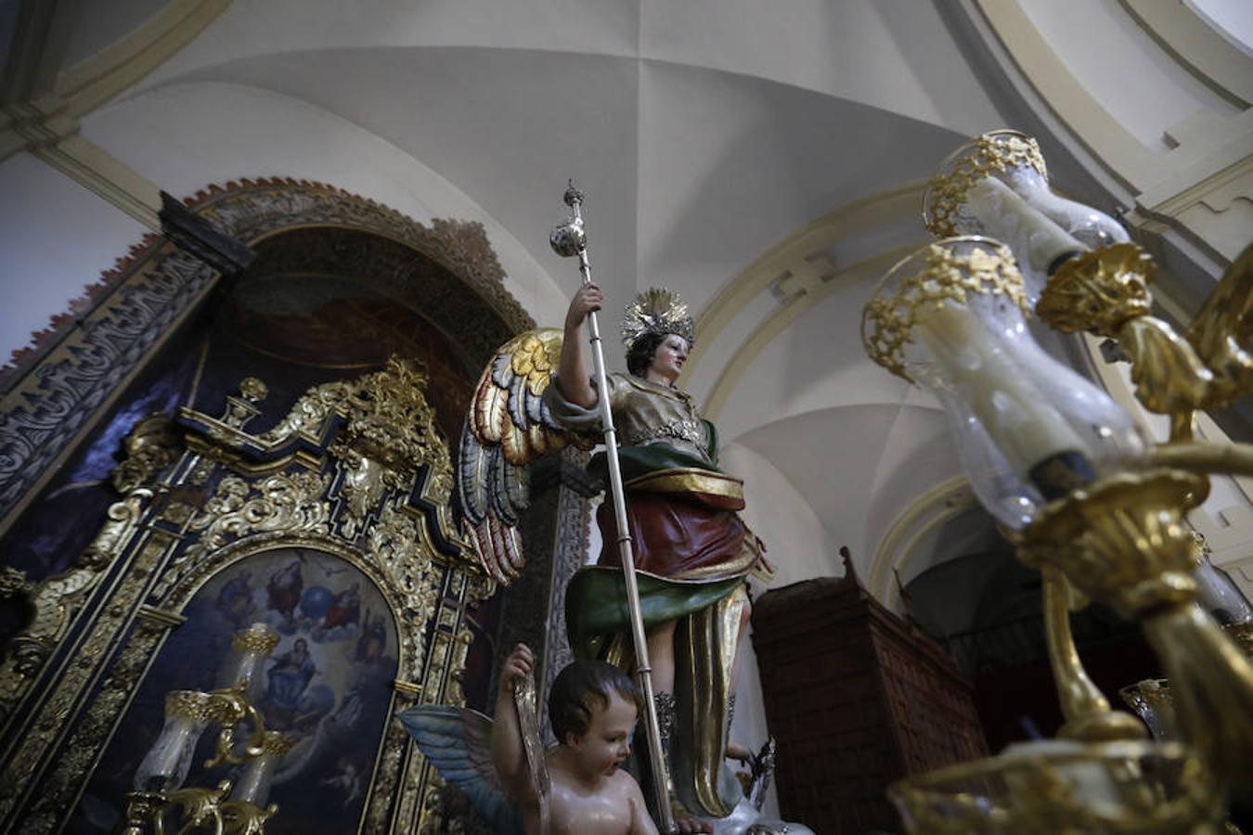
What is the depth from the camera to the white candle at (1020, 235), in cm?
93.8
